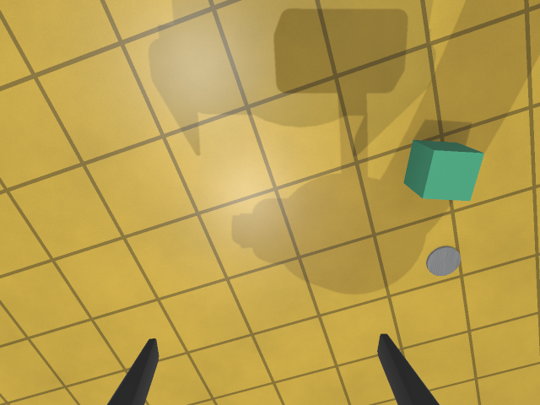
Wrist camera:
nearer the camera? pixel (94, 234) or the cube near (442, 170)
Reply in plain English.
Answer: That's the cube near (442, 170).
Is the distance from the camera to pixel (283, 294) smaller than the distance from the camera to pixel (240, 46)? (Y/N)
Answer: N
Which one's further back, the coin near (443, 261) or pixel (313, 114)? Reply in plain English.
Answer: The coin near (443, 261) sits farther back.
Depth check: which is nearer the camera, pixel (337, 256) or pixel (137, 127)? Reply in plain English.
Answer: That would be pixel (137, 127).
Quick check: how far is pixel (283, 294) from the cube near (442, 170), in mm? Reply in plain English.
Answer: They're about 129 millimeters apart.
Looking at this photo, what's the depth of pixel (124, 240), in mm? Reply in plain English.
Answer: Roughly 222 millimeters.
